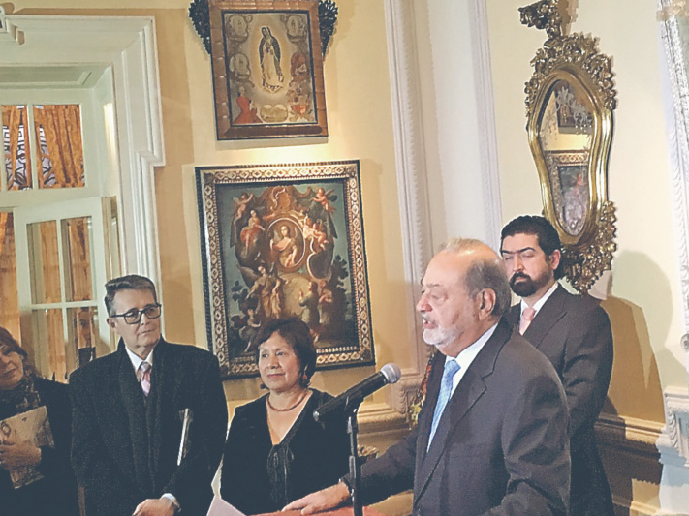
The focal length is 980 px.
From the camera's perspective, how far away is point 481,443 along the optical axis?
99.8 inches

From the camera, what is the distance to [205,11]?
4718mm

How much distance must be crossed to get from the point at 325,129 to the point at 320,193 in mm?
327

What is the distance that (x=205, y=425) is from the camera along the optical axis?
12.8ft

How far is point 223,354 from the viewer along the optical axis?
4698mm

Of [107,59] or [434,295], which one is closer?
[434,295]

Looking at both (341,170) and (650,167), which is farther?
(341,170)

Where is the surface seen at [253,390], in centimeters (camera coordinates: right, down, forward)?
(-44, 65, 477)

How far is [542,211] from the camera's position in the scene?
14.5ft

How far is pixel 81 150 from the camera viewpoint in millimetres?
5108

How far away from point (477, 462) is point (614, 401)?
1664mm

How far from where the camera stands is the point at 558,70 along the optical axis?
13.7 feet

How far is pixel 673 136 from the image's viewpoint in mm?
3579

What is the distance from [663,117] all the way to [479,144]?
1287 millimetres

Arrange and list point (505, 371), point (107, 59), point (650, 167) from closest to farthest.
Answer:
point (505, 371) → point (650, 167) → point (107, 59)

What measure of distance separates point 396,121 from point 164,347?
5.96 ft

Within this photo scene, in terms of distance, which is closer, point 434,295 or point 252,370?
point 434,295

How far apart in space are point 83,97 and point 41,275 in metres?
0.95

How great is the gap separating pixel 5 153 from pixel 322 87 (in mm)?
1618

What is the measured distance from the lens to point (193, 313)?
15.4ft

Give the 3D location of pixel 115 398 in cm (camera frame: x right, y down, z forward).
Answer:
(-91, 56, 388)

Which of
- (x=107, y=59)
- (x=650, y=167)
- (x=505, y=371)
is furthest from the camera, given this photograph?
(x=107, y=59)

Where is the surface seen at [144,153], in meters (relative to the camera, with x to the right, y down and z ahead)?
(-0.95, -0.50, 4.64)
